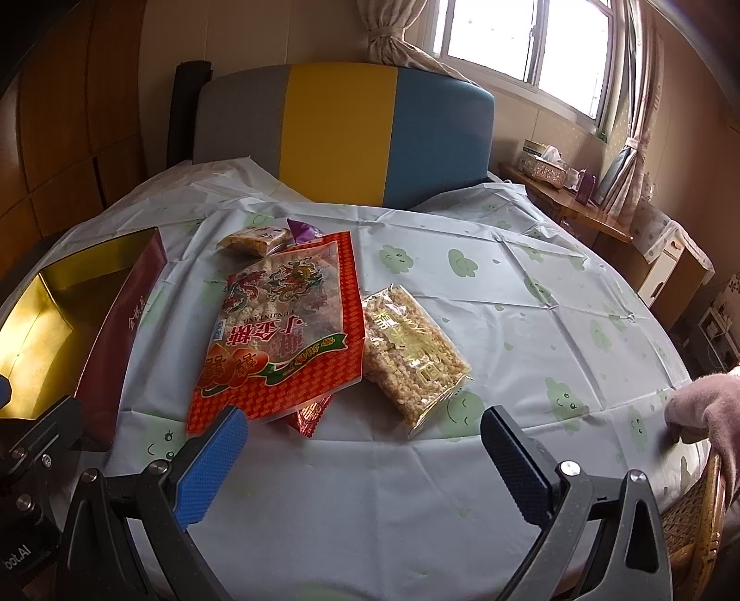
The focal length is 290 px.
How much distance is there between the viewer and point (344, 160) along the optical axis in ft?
2.761

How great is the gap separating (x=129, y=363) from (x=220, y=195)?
1.420 ft

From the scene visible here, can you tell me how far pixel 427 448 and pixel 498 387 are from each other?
0.308ft

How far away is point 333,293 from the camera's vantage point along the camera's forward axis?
207 millimetres

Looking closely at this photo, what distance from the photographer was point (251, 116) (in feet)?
2.432

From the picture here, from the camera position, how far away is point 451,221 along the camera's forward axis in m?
0.471

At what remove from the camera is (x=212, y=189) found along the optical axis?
501mm

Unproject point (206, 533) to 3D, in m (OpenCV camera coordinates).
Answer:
(-0.096, 0.129, 0.118)

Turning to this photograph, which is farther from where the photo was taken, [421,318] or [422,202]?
[422,202]

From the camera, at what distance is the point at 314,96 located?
71.8 centimetres

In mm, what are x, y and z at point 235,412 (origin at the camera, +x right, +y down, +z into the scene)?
(-50, 35, 98)

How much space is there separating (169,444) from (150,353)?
9.8 cm

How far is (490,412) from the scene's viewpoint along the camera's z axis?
3.84 inches

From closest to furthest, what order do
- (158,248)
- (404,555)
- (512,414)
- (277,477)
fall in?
(404,555) < (277,477) < (512,414) < (158,248)

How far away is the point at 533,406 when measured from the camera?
216 millimetres

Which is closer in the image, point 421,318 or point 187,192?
point 421,318

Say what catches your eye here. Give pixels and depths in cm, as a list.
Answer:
- red bag [287,328]: 19.5 cm
- worktop [531,296]: 34.3 cm

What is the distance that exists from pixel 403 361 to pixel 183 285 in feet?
0.814
